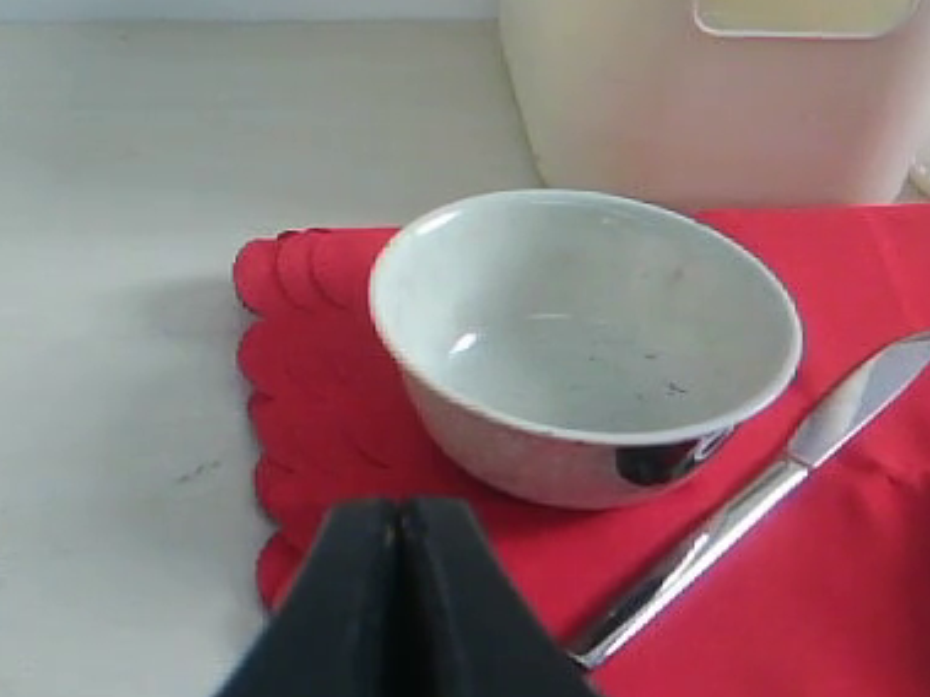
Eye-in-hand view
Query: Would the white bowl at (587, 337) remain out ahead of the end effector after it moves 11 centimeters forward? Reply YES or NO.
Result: YES
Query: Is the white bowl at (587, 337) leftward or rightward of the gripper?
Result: Right
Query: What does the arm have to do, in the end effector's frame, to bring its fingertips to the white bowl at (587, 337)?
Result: Right 6.6 centimeters, down 9.2 centimeters, forward 27.0 centimeters
